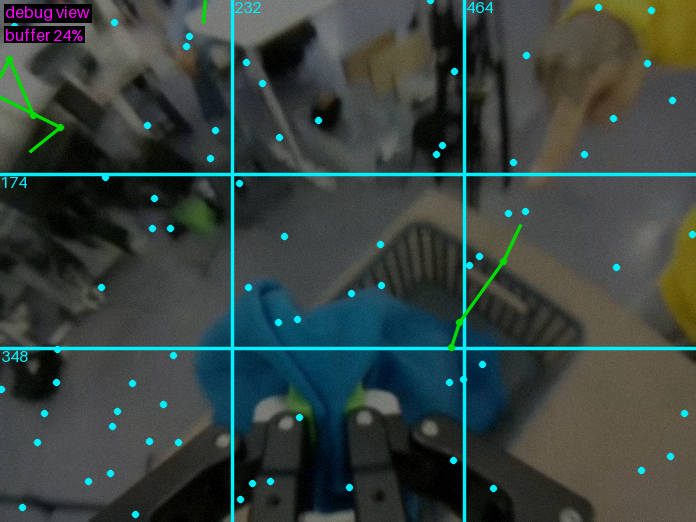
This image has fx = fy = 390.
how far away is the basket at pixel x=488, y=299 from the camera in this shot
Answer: approximately 43 cm
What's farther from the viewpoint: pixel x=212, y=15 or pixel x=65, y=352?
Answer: pixel x=65, y=352
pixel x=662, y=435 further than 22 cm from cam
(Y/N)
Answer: Y
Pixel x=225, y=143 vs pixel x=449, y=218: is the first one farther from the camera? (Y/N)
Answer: Y
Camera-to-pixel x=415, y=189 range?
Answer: approximately 171 cm
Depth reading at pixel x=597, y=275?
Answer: approximately 132 cm
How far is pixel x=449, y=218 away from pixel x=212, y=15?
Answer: approximately 142 cm
